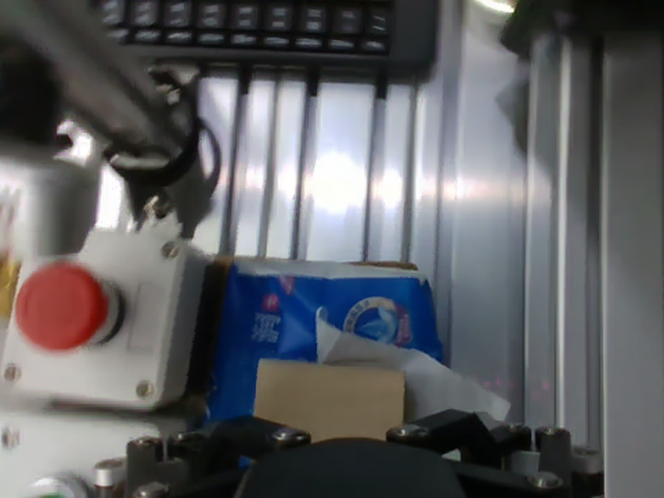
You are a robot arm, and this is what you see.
The photo places the spot at <295, 392> at a depth of 244 mm.
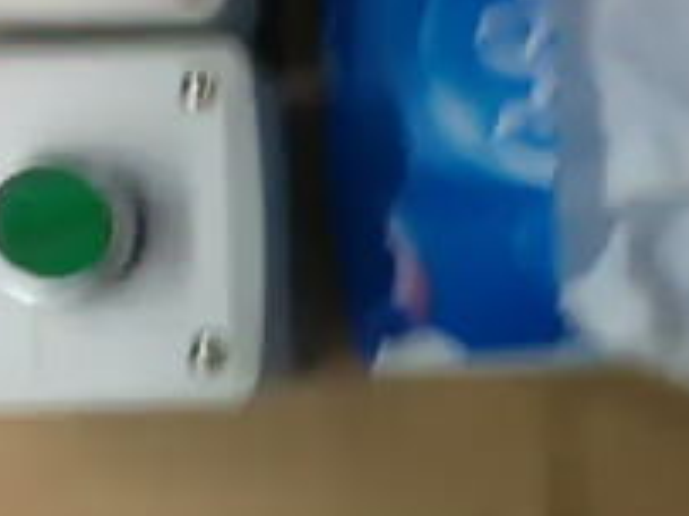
The photo places the spot at <490, 113> at a depth of 320 mm.
